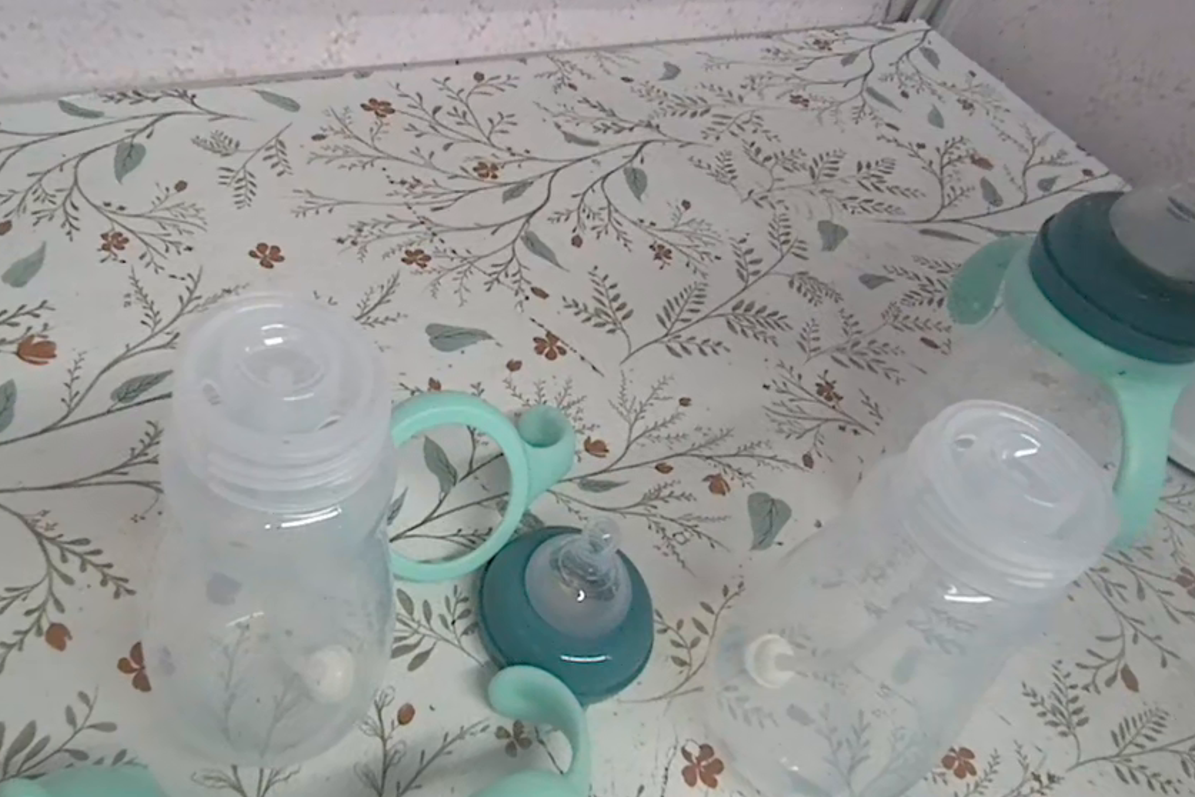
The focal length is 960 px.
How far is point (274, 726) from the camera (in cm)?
28.2
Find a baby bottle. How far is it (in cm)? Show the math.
Pixel: (867, 642)
Endpoints: (748, 777), (1069, 437)
Span in the image = sqrt((1069 - 748)^2 + (777 - 437)^2) = 468 px
True span: about 13.6 cm
Depth = focal length * true span / span in the image = 960 * 13.6 / 468 = 27.9 cm
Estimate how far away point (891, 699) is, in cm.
27.8
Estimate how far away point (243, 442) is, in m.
0.21
